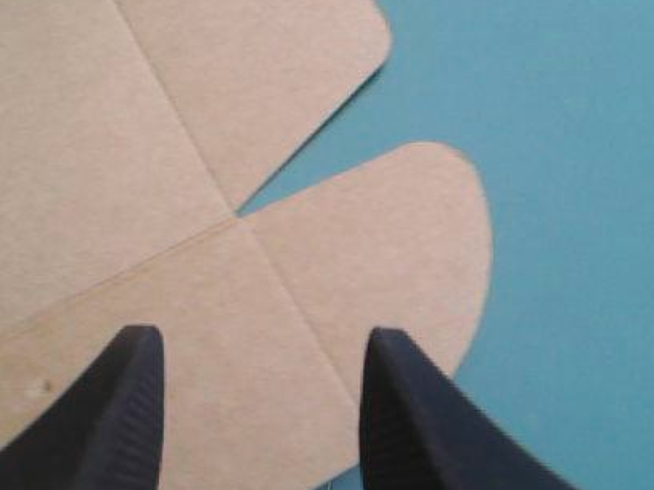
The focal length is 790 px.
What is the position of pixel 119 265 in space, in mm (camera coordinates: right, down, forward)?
(-78, 8, 297)

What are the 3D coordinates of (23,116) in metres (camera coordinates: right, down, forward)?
(-0.121, -0.051, 0.305)

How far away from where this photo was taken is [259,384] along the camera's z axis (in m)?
0.291

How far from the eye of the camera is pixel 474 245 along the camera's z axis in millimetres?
320

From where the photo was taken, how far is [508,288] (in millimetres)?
317

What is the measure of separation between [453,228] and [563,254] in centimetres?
4.3

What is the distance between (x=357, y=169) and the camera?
323 mm

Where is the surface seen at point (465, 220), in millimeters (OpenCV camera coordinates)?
(54, -10, 322)

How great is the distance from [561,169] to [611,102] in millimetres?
39

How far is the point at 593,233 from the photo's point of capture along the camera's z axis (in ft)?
1.071

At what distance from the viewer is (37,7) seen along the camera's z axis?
32.0 centimetres

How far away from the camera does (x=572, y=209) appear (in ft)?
1.076

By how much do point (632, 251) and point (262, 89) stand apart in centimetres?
16.0

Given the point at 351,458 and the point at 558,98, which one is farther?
the point at 558,98

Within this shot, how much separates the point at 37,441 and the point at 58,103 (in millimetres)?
251

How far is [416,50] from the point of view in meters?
0.339

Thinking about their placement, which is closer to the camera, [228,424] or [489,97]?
[228,424]

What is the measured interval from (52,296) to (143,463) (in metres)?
0.197

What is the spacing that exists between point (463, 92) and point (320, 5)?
7.2 cm

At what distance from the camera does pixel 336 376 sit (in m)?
0.297
